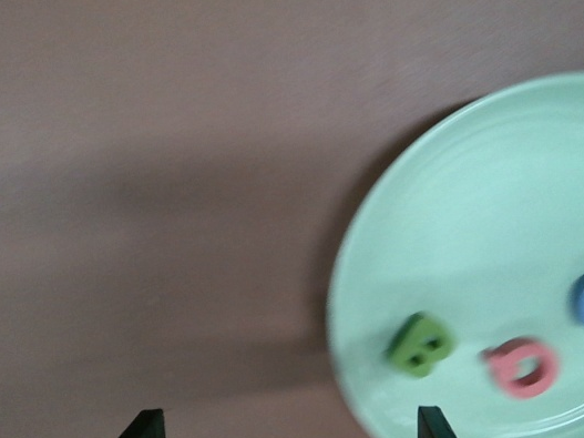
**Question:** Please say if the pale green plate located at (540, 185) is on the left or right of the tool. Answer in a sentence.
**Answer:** For alignment with the pale green plate, the direction of travel is right.

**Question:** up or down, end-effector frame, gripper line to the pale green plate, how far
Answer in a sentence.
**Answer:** Viewed through the wrist-mounted camera, the pale green plate is displaced vertically from the gripper's boresight by 8.9cm up.

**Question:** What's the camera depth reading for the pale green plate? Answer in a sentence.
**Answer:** The camera is separated from the pale green plate by 19.7cm.

